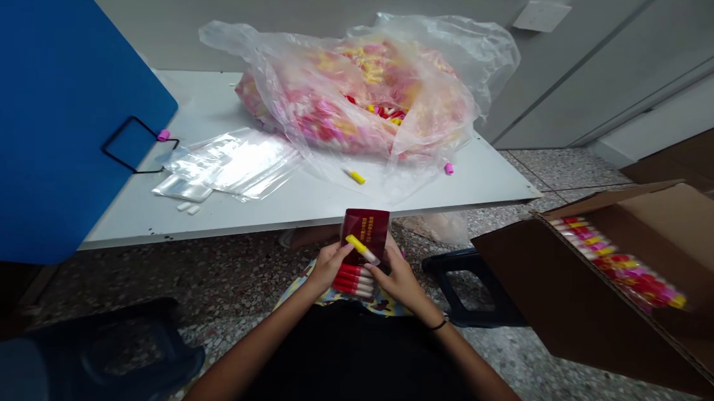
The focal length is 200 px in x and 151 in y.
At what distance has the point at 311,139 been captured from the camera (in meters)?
0.48

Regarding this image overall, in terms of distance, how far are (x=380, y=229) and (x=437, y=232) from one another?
0.87m

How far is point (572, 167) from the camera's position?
6.360ft

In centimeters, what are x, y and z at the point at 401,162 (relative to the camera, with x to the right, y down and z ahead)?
(11.1, -12.6, 49.4)

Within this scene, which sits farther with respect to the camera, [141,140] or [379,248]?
[141,140]

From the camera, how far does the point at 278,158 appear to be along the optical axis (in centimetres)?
48.7

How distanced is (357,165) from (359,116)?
15.2cm

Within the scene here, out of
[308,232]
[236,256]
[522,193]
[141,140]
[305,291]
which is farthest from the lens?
[236,256]

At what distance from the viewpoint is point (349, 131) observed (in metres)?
0.48

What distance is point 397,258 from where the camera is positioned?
0.34 meters

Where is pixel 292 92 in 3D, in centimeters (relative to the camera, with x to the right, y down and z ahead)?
(-15.1, -33.8, 45.4)

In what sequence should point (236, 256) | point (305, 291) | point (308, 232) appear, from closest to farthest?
point (305, 291)
point (308, 232)
point (236, 256)

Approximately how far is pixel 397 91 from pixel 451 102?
152 mm

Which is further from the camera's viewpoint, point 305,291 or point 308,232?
point 308,232

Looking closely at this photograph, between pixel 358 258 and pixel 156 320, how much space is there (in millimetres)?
920

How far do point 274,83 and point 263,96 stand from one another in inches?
1.91

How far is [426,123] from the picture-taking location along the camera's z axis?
0.50 m

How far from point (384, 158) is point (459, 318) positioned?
3.016 feet

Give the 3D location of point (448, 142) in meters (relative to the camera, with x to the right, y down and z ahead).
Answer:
(0.228, -0.191, 0.495)

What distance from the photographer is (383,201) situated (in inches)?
18.08

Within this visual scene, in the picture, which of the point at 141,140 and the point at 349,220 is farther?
the point at 141,140

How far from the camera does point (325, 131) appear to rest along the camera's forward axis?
486 mm

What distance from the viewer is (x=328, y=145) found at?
0.50 meters
